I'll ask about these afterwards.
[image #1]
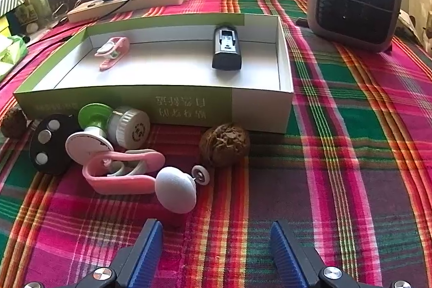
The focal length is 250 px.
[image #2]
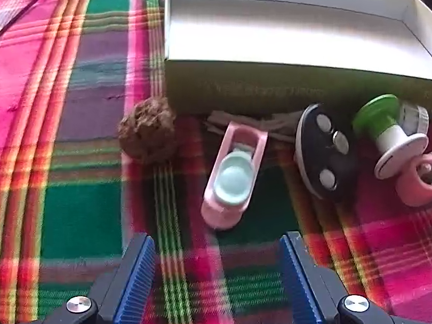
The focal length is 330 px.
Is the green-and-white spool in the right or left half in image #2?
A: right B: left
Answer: A
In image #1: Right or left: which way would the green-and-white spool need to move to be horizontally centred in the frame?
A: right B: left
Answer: A
